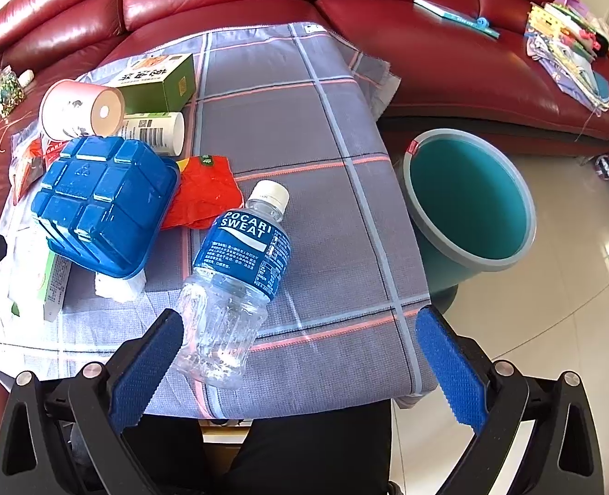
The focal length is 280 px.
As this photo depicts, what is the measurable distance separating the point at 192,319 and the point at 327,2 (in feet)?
3.293

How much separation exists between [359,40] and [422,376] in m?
0.665

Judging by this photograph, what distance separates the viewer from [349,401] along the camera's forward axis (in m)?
0.197

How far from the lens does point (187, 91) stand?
31.2 cm

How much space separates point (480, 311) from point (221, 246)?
2.591ft

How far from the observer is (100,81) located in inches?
14.97

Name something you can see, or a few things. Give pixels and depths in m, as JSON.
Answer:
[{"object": "blue plastic tray", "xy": [106, 201], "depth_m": 0.169}, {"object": "empty Pocari Sweat bottle", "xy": [239, 275], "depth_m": 0.178}, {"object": "red wrapper", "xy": [207, 197], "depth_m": 0.246}, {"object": "pink paper cup", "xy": [83, 109], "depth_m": 0.177}, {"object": "teal bin", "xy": [469, 206], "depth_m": 0.476}, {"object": "grey plaid cloth", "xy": [304, 155], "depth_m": 0.288}]

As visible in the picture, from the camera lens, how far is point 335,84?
340 mm

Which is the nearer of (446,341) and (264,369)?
(446,341)

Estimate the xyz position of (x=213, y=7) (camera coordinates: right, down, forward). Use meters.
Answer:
(-0.291, -0.770, 0.633)

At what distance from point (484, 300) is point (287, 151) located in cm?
73.8

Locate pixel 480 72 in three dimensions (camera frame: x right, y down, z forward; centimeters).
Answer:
(46.0, -44.1, 52.1)

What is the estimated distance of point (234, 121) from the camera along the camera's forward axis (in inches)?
12.22

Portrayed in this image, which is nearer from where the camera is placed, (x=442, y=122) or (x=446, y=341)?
(x=446, y=341)

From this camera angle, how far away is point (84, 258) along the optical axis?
0.186 metres

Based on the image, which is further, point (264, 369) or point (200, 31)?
point (200, 31)

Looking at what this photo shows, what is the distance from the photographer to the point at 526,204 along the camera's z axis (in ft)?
1.110

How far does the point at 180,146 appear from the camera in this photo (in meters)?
0.282
